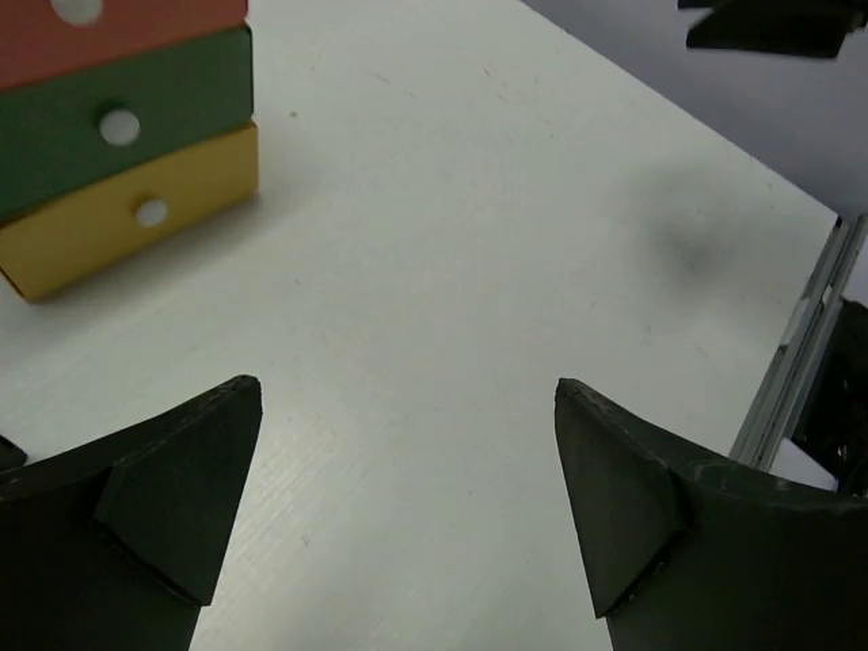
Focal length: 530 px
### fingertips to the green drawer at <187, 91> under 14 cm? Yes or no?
no

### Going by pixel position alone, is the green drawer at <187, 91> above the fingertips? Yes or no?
yes

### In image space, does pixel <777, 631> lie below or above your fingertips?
below

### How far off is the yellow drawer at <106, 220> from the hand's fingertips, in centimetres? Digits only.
29.9

